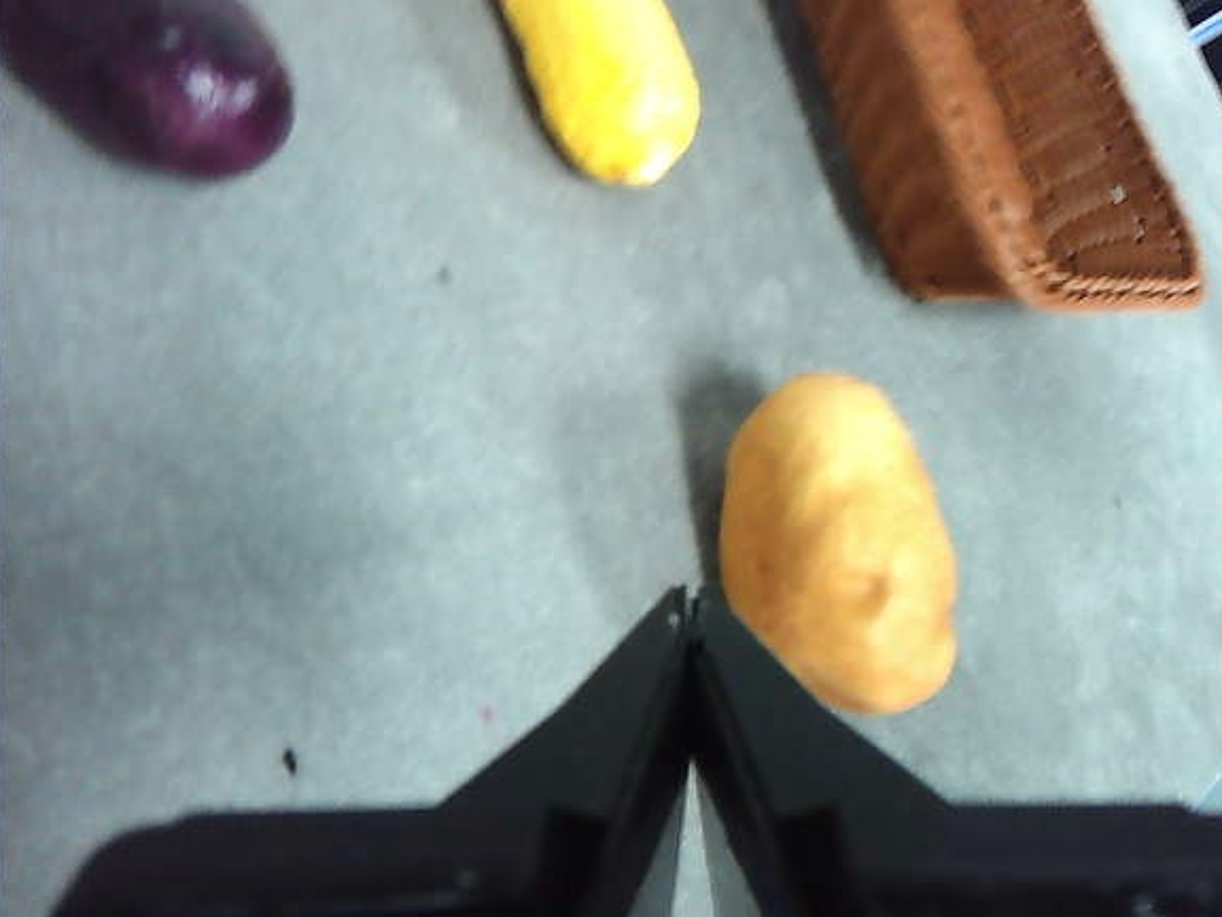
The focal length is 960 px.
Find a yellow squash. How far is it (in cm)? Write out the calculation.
Position in the image: (584, 41)
Opposite edges: (522, 64), (666, 8)
Size in the image = √((666 - 522)² + (64 - 8)²) = 155 px
True size ≈ 4.7 cm
Depth = focal length · true size / size in the image = 960 · 4.7 / 155 = 29.1 cm
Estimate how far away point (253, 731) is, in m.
0.184
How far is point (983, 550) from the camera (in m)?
0.369
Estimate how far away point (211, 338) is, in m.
0.205
